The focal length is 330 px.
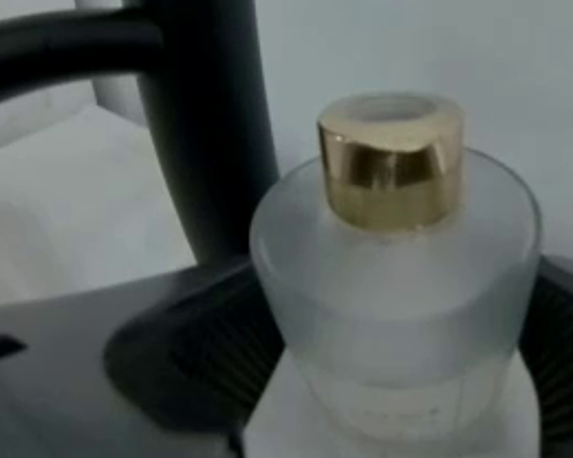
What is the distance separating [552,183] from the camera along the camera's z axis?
0.119 metres

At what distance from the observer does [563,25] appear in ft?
0.255

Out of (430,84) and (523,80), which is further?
(430,84)

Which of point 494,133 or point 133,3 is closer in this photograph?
point 133,3

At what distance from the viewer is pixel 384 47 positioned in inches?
5.41

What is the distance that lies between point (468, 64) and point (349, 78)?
0.067 m

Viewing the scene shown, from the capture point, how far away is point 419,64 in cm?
13.0

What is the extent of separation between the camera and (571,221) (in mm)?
122

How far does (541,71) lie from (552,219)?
0.240ft

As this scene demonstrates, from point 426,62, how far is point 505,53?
38 mm

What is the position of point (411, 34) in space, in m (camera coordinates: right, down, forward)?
(0.053, -0.086, 0.124)

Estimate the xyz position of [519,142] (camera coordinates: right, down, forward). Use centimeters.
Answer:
(10.0, -3.2, 11.9)

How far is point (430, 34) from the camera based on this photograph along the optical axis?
118 mm

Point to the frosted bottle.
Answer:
(395,258)

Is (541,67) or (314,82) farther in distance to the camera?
(314,82)

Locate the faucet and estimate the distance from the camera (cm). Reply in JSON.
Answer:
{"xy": [179, 18], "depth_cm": 7.3}

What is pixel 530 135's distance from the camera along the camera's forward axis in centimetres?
11.4

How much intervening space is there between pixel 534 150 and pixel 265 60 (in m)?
0.169

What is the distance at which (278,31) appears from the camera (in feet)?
0.587
